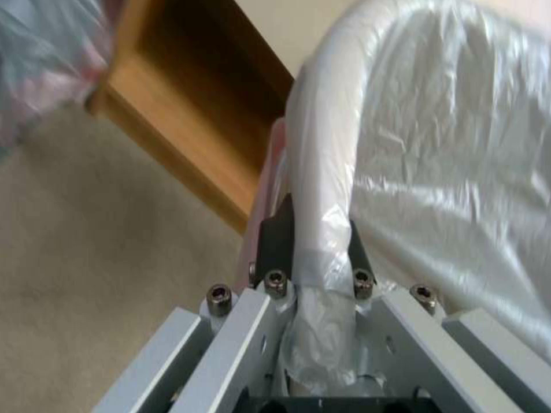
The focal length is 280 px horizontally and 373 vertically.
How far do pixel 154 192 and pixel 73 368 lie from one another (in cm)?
20.8

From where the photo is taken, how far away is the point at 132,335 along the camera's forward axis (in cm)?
38.2

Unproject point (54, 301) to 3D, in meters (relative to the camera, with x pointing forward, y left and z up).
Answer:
(0.334, 0.264, -0.086)

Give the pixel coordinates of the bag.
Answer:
(438, 142)

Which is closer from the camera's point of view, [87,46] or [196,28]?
[87,46]

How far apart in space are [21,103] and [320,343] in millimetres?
332

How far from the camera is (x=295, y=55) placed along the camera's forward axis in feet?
1.062

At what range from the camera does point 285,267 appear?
0.341ft

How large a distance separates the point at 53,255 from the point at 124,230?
0.087 meters

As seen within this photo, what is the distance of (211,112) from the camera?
515 millimetres

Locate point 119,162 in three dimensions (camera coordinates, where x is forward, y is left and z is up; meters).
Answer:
(0.430, 0.238, 0.051)

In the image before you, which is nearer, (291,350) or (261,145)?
(291,350)

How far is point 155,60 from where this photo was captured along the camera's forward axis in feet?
1.501

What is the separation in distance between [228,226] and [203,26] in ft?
1.014

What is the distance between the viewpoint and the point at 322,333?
91 mm

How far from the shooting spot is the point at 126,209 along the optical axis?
0.420 metres

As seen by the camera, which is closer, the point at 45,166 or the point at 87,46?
the point at 87,46

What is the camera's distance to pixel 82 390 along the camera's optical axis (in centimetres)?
33.0
